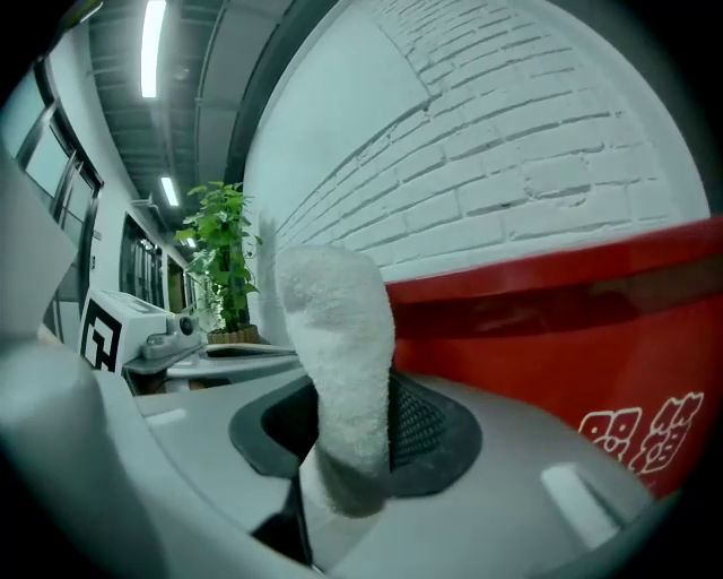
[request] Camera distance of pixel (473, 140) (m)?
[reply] It's roughly 0.239 meters from the lens.
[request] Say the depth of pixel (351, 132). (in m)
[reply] 0.468 meters, roughly.
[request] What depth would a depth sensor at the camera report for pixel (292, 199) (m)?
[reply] 0.841 meters or so.
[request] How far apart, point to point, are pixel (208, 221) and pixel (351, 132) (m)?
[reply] Approximately 0.981 meters.
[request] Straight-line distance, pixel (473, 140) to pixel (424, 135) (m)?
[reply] Approximately 0.121 meters.
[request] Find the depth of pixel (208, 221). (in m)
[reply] Pixel (208, 221) sits about 0.815 meters away.
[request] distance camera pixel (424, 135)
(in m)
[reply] Pixel (424, 135) sits about 0.309 meters away.
